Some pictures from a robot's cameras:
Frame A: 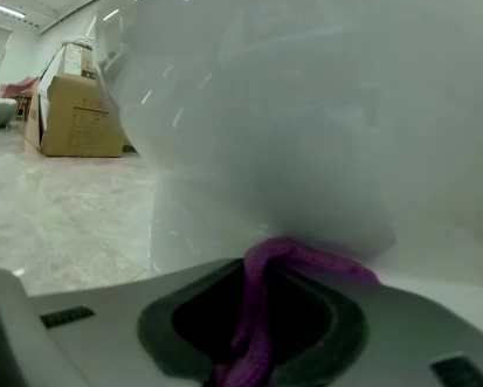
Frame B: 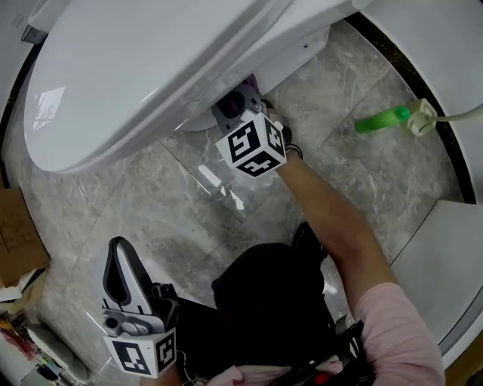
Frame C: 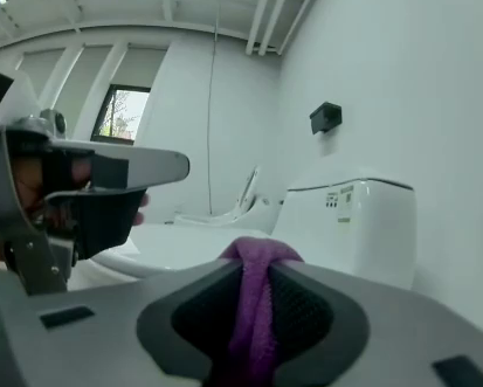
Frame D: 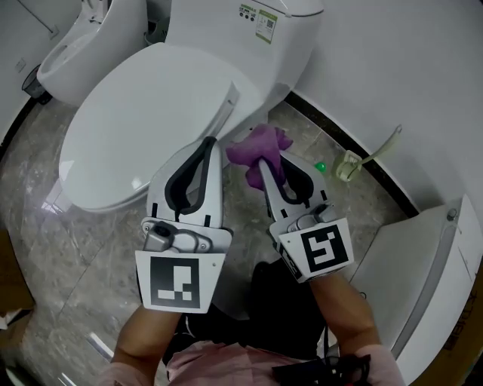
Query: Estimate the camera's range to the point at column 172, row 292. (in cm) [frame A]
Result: 6.9 centimeters
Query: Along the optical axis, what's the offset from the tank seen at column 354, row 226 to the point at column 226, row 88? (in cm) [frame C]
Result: 165.9 centimeters
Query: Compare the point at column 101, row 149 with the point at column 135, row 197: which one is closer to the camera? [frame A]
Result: the point at column 135, row 197
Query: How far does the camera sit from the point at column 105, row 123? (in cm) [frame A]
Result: 96.9 centimeters
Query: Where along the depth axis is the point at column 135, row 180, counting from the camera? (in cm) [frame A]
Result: 82.0 centimeters
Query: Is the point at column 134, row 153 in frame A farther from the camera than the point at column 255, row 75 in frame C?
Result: no
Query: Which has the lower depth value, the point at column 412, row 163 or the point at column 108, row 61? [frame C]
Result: the point at column 412, row 163
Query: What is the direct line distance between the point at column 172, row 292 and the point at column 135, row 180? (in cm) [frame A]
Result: 91.0 centimeters
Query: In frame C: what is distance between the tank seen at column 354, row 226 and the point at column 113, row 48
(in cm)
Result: 322.3 centimeters
